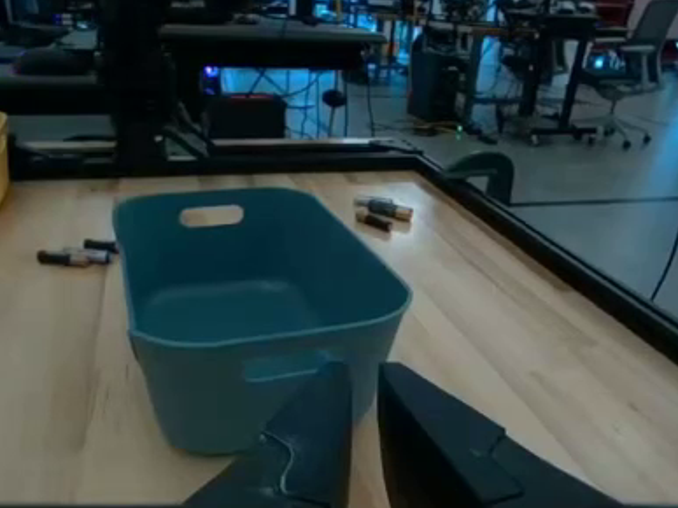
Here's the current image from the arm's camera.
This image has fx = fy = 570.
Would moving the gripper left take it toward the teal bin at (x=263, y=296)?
Yes.

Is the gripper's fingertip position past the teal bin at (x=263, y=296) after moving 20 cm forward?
No.

